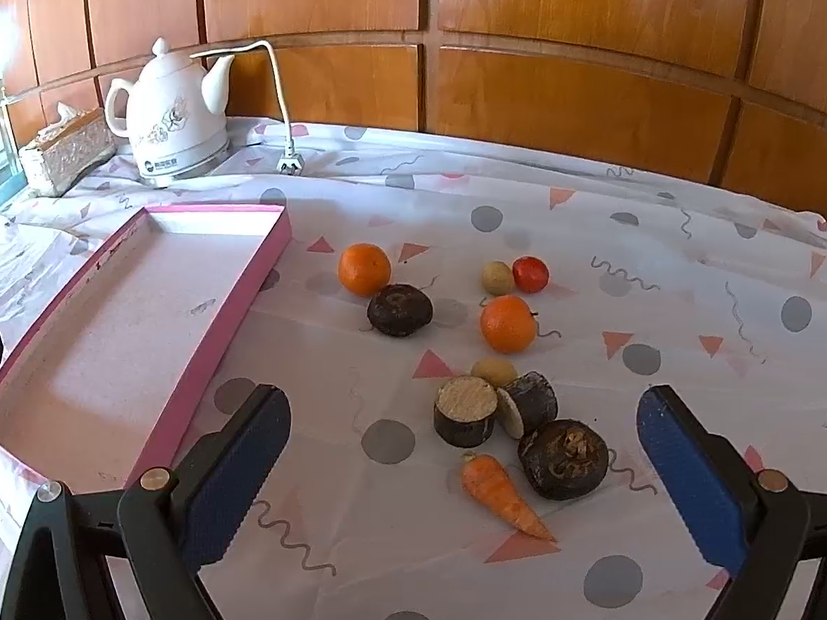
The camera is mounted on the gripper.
> Suppose a hand passes sideways just in front of the lens, blocking the white electric kettle later than the orange at (364, 265). From which side, right or left, did it enter?
Right
> Suppose a laser rangefinder on the camera measures both. Which reflection returns sooner, the carrot or the orange at (364, 265)?
The carrot
> In standard image coordinates, where y grows downward, which of the carrot or the white electric kettle has the larger y value?
The carrot
> If you flipped this picture across its vertical axis, on which side of the orange at (364, 265) would the white electric kettle be: left or right?
Right
> Which of the carrot or the orange at (364, 265) could a straight wire from the camera reach using the shorter length?
The carrot
> Suppose a robot must pull the pink-rimmed tray at (180, 275), not push it, so it ends up further off-centre in the image. Which side of the pink-rimmed tray at (180, 275) should the gripper hold, right or left?
Left
